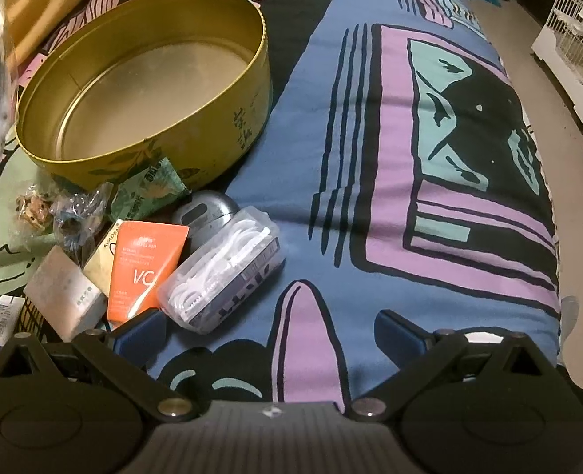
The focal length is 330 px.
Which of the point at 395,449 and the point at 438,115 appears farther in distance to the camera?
the point at 438,115

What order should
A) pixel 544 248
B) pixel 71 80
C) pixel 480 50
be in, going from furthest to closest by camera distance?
pixel 480 50, pixel 71 80, pixel 544 248

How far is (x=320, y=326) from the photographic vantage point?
0.228 meters

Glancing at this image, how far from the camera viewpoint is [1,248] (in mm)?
238

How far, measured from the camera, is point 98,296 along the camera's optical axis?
0.718 ft

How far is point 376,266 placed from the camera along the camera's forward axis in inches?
9.69

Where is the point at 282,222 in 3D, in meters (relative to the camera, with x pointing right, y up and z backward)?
(-0.007, 0.011, -0.264)

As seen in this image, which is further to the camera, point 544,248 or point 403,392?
point 544,248

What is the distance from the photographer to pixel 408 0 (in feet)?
1.277

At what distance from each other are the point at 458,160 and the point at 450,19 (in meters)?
0.288

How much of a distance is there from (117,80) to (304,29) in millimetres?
250

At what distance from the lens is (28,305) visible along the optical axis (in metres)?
0.237

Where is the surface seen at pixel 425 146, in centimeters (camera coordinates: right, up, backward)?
(12.7, 8.4, -28.6)

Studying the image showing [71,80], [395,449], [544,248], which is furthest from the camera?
[71,80]

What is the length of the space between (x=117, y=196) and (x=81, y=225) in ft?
0.128

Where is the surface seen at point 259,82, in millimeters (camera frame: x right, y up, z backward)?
(-25, 130, -256)

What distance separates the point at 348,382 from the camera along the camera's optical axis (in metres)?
0.207

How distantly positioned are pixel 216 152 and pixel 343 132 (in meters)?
0.118

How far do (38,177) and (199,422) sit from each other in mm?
375

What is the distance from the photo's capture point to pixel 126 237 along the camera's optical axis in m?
0.219

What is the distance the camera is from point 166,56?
1.177 feet

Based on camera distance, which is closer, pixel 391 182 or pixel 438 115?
pixel 391 182

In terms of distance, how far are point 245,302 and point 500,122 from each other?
1.100 ft
